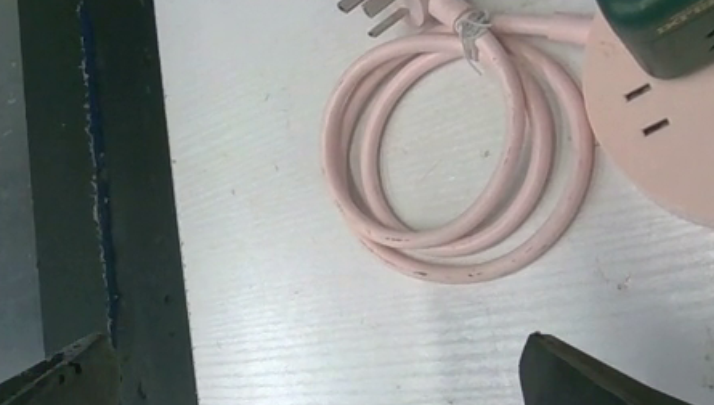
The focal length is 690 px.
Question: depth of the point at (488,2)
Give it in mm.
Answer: 286 mm

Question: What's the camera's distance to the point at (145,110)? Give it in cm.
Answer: 39.0 cm

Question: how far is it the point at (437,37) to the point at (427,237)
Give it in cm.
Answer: 8.0 cm

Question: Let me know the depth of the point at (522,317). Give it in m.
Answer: 0.263 m

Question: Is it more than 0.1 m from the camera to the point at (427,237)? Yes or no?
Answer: Yes

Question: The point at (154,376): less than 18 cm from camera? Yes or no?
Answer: No

